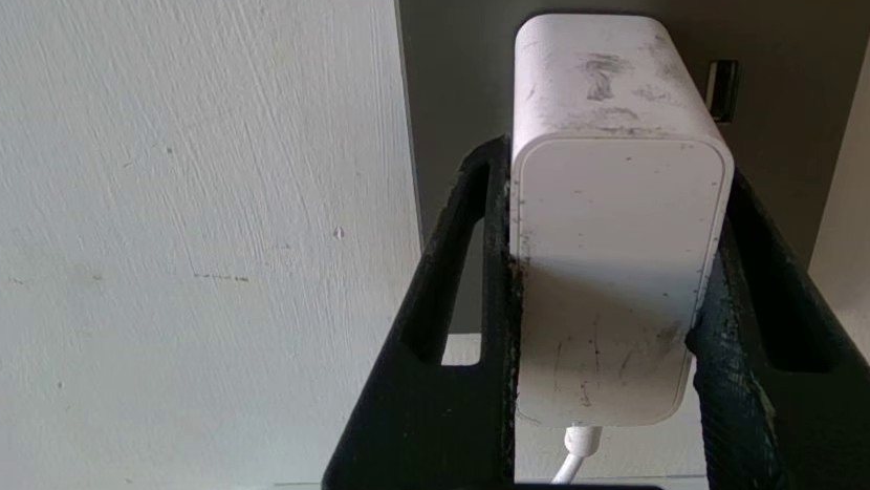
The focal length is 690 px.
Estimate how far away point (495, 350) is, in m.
0.082
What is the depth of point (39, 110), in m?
0.141
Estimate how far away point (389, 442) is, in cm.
7.0
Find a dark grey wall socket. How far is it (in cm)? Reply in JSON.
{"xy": [453, 16], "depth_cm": 12.4}
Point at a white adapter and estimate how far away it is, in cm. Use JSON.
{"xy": [613, 214], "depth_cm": 9.5}
